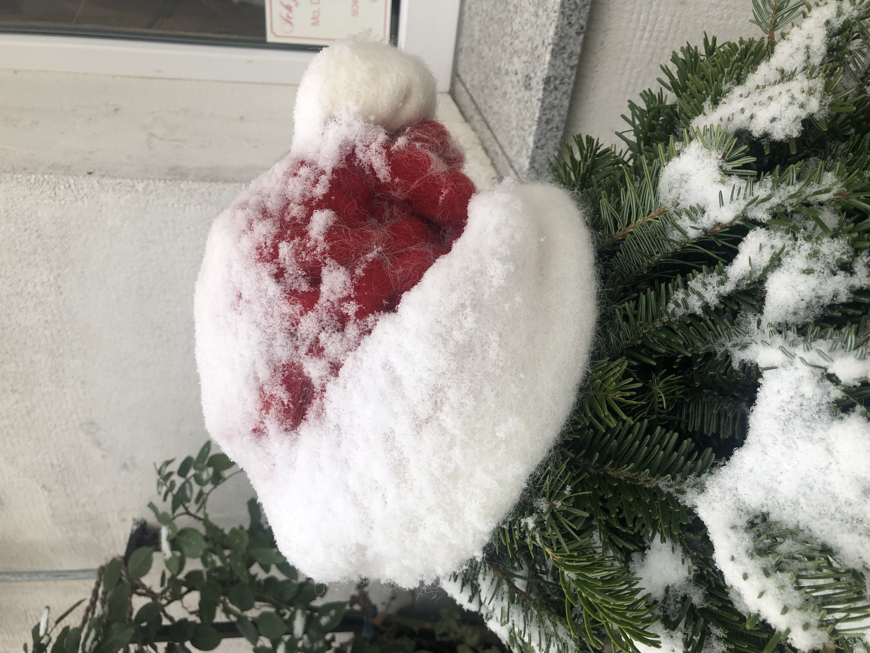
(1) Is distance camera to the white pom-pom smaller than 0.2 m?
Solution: no
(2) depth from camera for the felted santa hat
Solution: It's about 0.305 m away.
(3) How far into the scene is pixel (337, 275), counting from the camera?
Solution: About 0.308 m from the camera.
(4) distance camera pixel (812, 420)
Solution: Approximately 0.285 m.
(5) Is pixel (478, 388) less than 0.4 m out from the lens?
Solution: yes
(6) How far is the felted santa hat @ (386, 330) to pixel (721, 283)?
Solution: 0.155 m
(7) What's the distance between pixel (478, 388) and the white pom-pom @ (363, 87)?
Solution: approx 0.161 m
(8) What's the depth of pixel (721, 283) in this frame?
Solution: That's 0.315 m.
